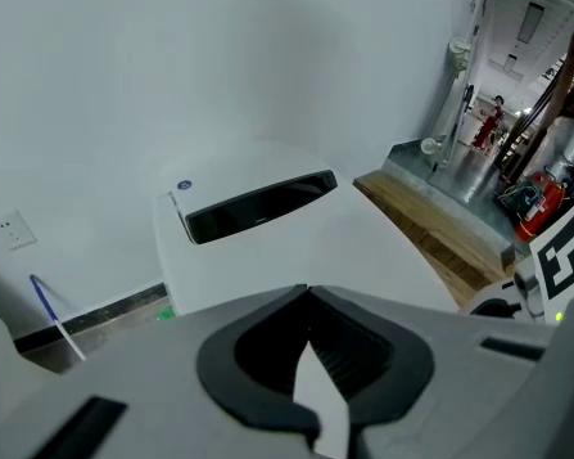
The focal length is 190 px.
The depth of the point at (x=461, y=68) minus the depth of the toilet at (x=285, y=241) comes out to 0.658 meters.
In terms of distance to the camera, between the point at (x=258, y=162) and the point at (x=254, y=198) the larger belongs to the point at (x=258, y=162).
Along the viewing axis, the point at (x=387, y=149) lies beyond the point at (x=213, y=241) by 0.841 meters.
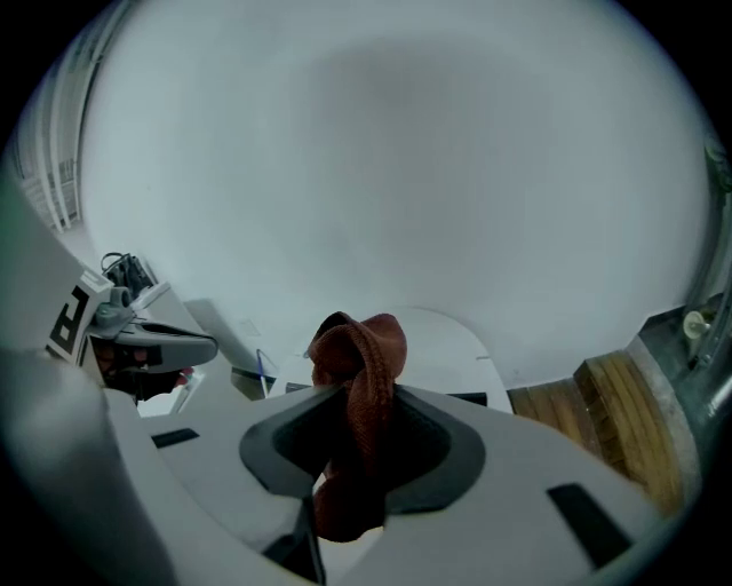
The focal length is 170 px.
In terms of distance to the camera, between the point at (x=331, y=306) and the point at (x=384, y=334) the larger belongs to the point at (x=331, y=306).
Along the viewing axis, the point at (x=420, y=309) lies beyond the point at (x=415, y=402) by 0.288 meters.
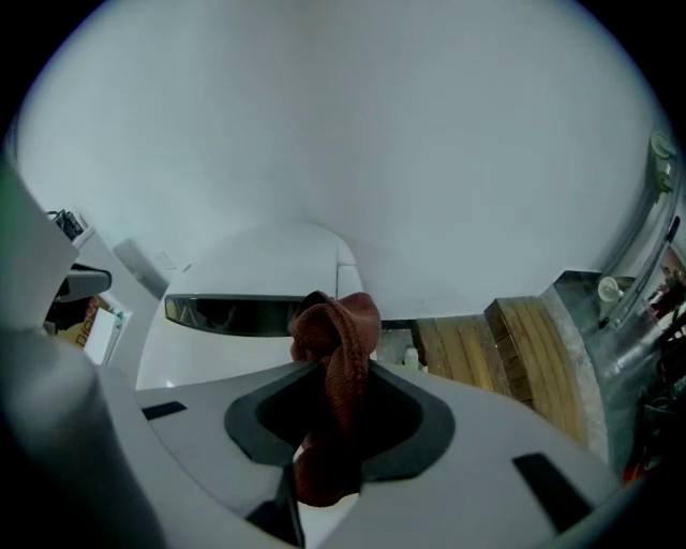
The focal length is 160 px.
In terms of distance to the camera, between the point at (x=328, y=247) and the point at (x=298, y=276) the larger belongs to the point at (x=328, y=247).
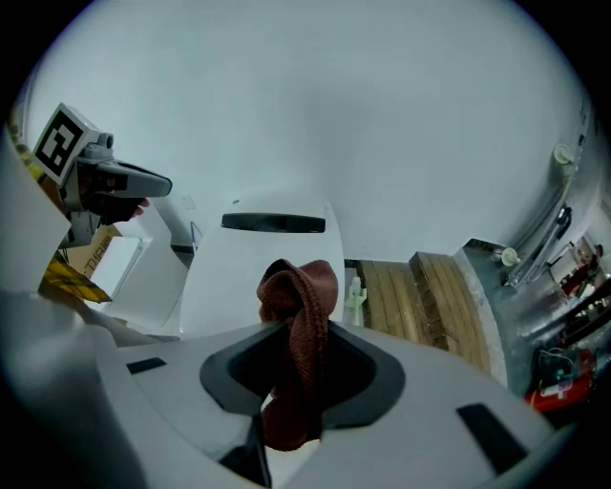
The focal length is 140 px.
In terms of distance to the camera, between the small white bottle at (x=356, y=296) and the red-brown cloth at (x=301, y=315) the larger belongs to the small white bottle.
